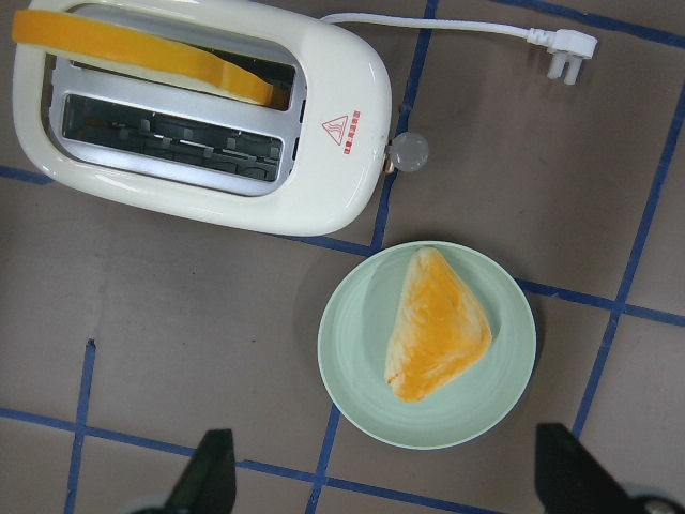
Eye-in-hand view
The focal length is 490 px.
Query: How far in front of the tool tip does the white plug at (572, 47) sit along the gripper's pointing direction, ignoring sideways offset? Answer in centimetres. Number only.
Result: 26.5
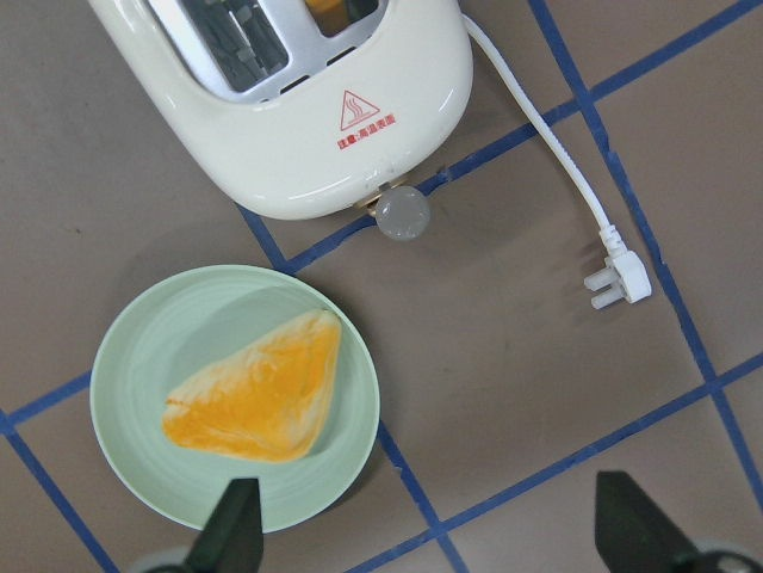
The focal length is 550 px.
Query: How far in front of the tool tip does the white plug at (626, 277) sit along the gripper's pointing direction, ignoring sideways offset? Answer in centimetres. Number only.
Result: 22.2
